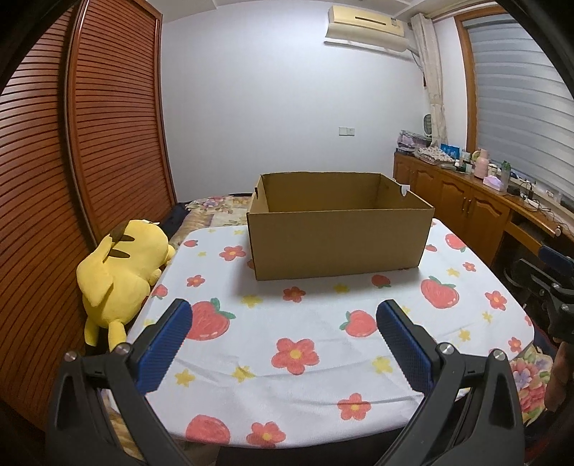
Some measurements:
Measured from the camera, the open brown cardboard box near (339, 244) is 32.5 cm away.
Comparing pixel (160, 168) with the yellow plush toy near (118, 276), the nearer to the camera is the yellow plush toy near (118, 276).
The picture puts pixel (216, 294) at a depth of 33.2 cm.
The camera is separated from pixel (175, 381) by 19.3 cm.
